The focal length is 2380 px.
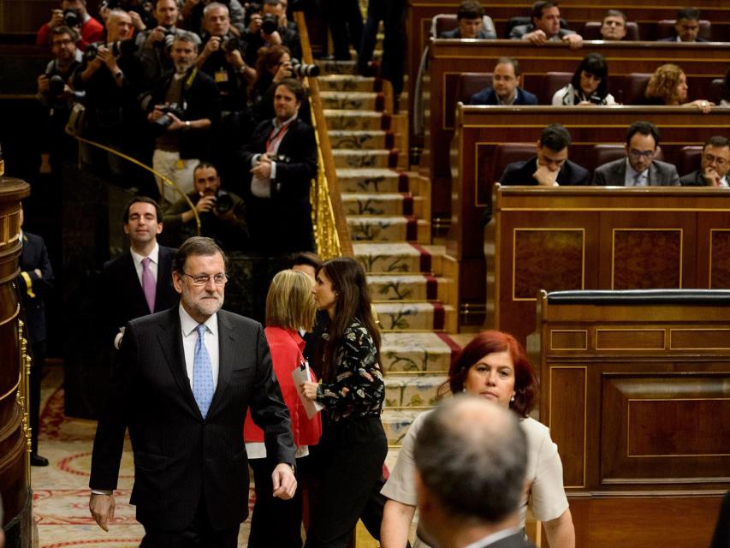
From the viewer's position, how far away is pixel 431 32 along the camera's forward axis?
14726 mm

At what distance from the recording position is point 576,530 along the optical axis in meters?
7.92

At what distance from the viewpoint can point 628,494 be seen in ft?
26.5

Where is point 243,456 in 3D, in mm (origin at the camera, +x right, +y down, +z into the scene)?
(-332, 499, 6512)

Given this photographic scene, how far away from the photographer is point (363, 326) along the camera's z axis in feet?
25.2

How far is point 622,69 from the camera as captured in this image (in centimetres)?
1445

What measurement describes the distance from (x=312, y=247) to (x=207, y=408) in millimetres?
7398

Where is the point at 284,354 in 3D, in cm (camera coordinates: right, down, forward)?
(-27, 27, 797)

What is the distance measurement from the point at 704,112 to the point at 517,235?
2.39 metres

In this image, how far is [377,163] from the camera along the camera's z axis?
15.4 metres

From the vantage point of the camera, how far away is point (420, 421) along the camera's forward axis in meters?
4.39

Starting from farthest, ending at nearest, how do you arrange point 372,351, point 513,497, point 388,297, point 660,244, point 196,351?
point 388,297
point 660,244
point 372,351
point 196,351
point 513,497

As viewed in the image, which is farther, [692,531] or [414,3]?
[414,3]

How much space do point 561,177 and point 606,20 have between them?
4485mm

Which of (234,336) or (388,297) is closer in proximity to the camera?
(234,336)

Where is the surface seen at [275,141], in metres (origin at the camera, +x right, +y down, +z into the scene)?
(-0.50, -0.73, 13.21)

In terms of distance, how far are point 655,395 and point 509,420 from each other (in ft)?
17.0

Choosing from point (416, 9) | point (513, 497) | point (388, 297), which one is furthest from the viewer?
point (416, 9)

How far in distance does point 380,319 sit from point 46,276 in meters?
1.77

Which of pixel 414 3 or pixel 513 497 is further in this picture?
pixel 414 3

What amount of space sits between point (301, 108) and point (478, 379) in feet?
28.1

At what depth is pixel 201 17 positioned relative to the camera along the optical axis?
16.8m

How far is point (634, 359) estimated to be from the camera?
8.17 m
